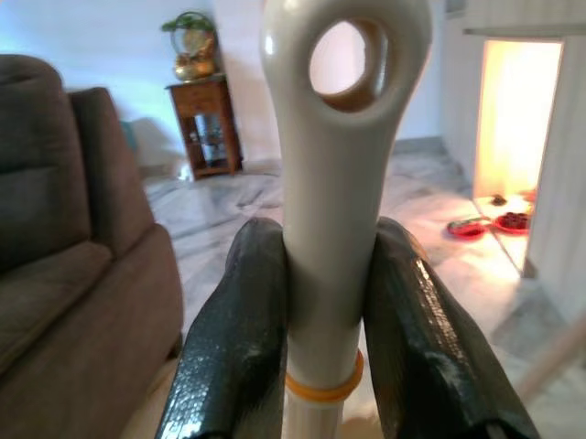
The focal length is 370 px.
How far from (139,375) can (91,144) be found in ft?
1.788

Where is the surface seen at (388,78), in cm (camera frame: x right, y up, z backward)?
(1.6, 2.5, -6.5)

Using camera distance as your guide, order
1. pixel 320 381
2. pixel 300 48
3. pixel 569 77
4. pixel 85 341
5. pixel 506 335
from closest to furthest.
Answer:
pixel 300 48, pixel 320 381, pixel 85 341, pixel 569 77, pixel 506 335

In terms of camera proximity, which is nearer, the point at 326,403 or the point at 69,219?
the point at 326,403

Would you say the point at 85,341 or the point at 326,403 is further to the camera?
the point at 85,341

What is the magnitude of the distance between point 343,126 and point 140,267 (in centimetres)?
91.2

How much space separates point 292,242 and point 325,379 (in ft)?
0.143

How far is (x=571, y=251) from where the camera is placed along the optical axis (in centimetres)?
91.7

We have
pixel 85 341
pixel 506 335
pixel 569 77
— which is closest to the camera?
pixel 85 341

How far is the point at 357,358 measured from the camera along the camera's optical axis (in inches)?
4.04

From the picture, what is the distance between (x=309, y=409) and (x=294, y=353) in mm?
24

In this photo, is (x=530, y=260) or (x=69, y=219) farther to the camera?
(x=530, y=260)

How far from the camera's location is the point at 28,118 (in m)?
0.725

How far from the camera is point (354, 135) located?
0.063m

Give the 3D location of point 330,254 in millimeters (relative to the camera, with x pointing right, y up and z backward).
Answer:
(7, -8, -76)

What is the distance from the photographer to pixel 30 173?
73.1 centimetres

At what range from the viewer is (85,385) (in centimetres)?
73.1

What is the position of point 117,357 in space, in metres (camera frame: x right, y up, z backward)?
(-0.381, -0.300, -0.793)

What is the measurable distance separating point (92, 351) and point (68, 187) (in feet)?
1.104

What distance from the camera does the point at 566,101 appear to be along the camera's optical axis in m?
0.906

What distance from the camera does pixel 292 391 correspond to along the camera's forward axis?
0.339 feet

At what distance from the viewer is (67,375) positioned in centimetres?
71.3

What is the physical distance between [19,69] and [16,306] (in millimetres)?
460
